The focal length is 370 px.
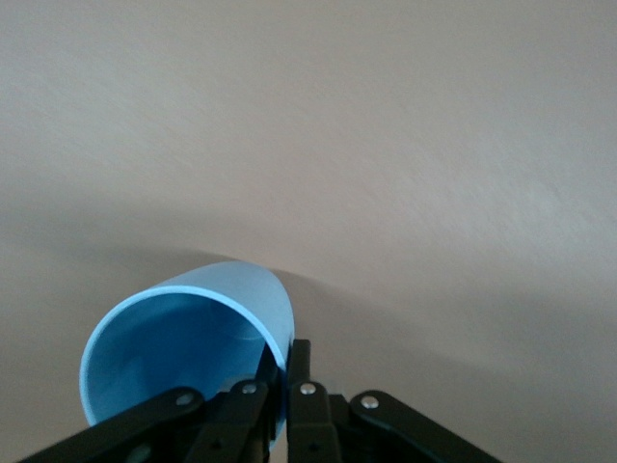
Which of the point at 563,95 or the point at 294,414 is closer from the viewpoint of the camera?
the point at 294,414

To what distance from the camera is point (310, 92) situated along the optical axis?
0.811ft

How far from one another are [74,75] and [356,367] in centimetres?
27.3

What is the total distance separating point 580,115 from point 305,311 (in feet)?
0.75

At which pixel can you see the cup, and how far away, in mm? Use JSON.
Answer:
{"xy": [183, 346], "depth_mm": 194}

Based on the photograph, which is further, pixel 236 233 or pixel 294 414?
pixel 236 233

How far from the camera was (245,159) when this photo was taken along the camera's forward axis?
25.0 cm

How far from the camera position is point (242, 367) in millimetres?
213

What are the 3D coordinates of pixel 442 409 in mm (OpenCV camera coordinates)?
(93, 123, 263)

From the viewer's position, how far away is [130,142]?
24.8 cm

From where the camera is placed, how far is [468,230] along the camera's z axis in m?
0.26

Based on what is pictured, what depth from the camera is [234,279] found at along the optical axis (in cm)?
17.3

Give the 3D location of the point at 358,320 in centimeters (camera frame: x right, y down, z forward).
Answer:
(3.2, 5.9, 25.8)

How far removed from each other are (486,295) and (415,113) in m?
0.13

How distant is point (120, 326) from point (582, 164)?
293 mm

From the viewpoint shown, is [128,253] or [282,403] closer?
[282,403]

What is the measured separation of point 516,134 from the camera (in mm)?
250

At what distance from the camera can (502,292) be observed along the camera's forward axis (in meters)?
0.26
